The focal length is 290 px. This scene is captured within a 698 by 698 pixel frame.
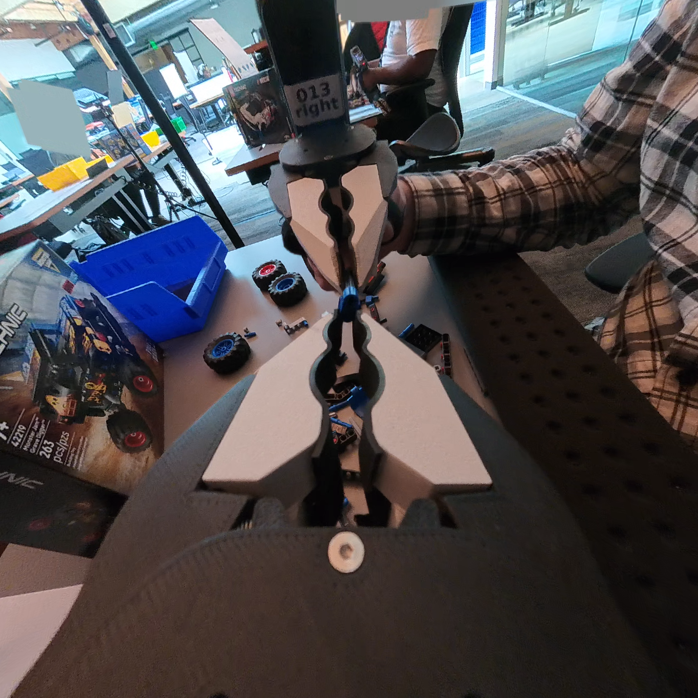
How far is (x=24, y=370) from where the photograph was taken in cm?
22.0

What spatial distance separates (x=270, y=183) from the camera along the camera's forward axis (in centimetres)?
20.6

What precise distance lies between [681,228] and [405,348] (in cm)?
25.8

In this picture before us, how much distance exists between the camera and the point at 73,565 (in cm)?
26.7

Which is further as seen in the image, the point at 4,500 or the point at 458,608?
the point at 4,500

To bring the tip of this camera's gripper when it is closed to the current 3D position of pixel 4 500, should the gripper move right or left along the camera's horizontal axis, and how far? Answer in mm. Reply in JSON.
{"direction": "left", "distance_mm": 231}

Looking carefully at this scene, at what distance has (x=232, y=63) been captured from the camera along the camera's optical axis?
152.9 cm

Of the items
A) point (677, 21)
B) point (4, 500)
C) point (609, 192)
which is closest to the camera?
point (4, 500)

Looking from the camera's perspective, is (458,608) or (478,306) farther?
(478,306)

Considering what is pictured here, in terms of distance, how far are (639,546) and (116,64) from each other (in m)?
6.82

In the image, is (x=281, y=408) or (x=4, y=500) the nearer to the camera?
(x=281, y=408)

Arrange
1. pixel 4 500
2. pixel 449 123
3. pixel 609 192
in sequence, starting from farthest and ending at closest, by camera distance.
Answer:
1. pixel 449 123
2. pixel 609 192
3. pixel 4 500

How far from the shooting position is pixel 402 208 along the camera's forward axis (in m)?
0.29

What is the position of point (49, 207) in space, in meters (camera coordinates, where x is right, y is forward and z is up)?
(-1.714, 1.678, 0.814)

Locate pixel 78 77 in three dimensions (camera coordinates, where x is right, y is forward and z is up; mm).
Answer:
(-3609, 3910, 3619)

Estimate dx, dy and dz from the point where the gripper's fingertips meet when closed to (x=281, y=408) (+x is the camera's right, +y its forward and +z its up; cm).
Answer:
(-1.9, -6.9, -3.2)

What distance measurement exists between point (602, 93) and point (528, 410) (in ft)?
1.03

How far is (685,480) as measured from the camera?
0.561 feet

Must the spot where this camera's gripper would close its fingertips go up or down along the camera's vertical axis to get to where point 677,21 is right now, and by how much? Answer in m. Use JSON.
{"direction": "up", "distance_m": 0.227}

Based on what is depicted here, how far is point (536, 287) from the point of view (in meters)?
0.30

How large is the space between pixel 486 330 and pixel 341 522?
211 millimetres

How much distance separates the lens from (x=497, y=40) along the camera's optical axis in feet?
9.78

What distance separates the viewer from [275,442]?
0.07 m

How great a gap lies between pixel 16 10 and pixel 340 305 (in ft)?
24.95

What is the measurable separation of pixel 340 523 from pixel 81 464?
20.3cm

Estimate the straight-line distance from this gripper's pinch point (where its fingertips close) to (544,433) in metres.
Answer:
0.17

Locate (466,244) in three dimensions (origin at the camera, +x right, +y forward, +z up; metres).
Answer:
(0.134, 0.333, 0.119)
